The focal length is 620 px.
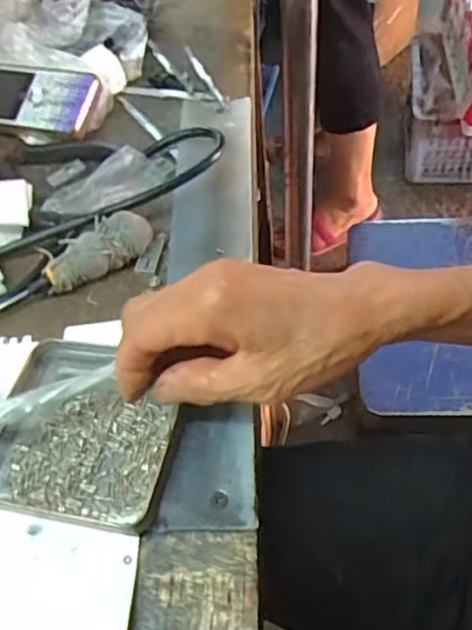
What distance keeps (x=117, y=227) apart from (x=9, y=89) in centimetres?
20.6

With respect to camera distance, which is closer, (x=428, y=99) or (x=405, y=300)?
(x=405, y=300)

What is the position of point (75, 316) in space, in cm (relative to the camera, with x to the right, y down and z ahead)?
(-9.7, 0.1, 36.9)

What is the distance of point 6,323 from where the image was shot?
0.37m

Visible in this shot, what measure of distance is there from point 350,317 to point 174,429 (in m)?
0.11

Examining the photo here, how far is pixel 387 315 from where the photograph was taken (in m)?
0.26

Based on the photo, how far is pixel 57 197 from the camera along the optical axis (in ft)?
1.36

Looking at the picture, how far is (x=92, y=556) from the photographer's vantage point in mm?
278

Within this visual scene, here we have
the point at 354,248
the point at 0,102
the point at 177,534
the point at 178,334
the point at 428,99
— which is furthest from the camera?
the point at 428,99

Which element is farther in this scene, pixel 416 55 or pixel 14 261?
pixel 416 55

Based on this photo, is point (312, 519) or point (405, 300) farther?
point (312, 519)

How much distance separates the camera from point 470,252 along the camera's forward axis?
1118 mm

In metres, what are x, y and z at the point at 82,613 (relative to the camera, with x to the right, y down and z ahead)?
(-0.068, 0.132, 0.264)

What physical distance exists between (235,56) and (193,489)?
39.5 cm

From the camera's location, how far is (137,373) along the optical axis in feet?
0.90

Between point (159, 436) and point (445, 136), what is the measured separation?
1.20m

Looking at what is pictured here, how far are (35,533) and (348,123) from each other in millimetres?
977

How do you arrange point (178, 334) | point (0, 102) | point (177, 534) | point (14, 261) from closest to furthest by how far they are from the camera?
point (178, 334) → point (177, 534) → point (14, 261) → point (0, 102)

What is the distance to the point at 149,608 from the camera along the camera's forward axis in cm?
26.4

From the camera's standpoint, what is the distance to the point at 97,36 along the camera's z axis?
1.765ft

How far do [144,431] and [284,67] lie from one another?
1.866ft

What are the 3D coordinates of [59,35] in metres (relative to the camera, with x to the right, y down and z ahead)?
(-0.149, -0.235, 0.529)

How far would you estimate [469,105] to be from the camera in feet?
3.81
